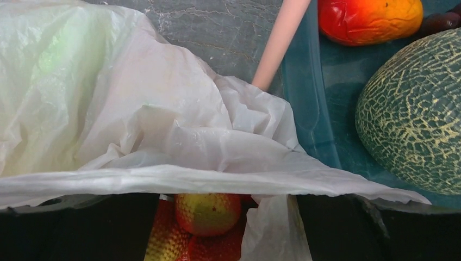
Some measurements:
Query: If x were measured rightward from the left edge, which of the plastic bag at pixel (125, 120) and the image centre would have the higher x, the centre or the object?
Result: the centre
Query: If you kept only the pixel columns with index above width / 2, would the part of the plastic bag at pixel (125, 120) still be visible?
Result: no
